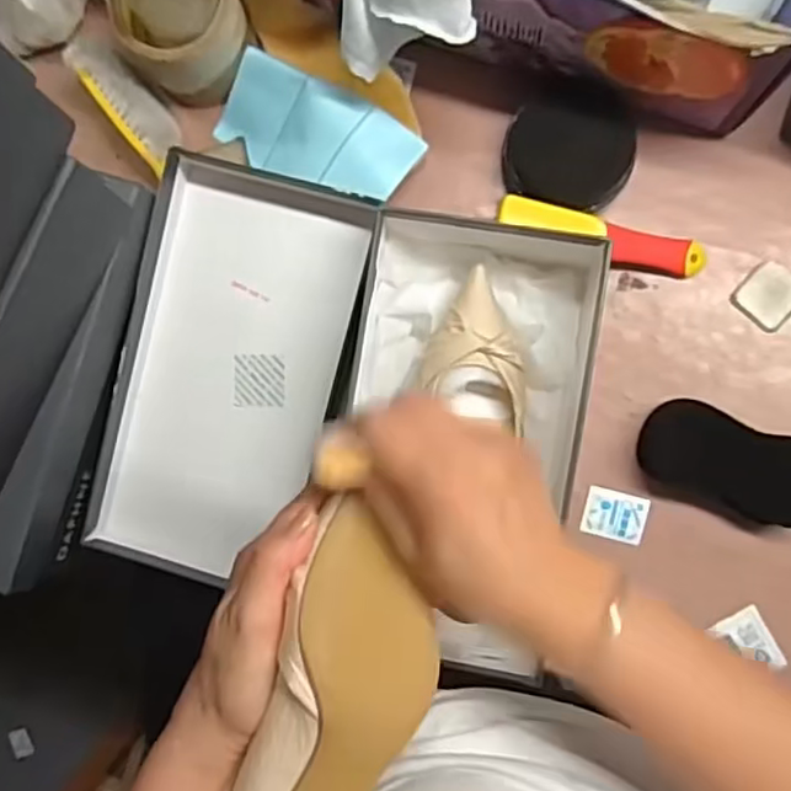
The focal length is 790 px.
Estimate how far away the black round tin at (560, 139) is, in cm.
58.0
